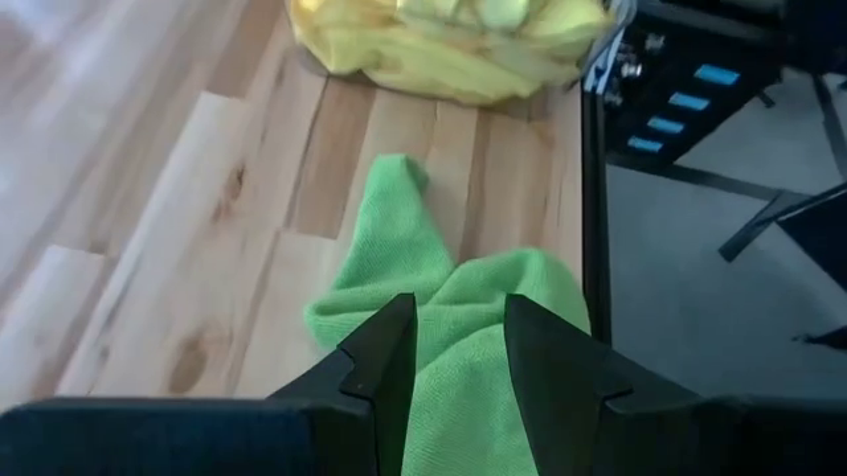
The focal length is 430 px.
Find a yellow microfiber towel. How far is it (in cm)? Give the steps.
Pixel: (471, 52)
Endpoints: (311, 52), (585, 52)
Apparent span = 585 - 311 = 274 px
Physical span ~ 21.2 cm
Distance = focal length * physical span / apparent span = 430 * 21.2 / 274 = 33.3 cm
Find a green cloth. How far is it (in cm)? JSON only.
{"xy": [466, 438], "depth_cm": 23.5}
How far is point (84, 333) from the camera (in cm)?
25.5
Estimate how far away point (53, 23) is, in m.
0.341
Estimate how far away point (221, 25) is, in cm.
36.7
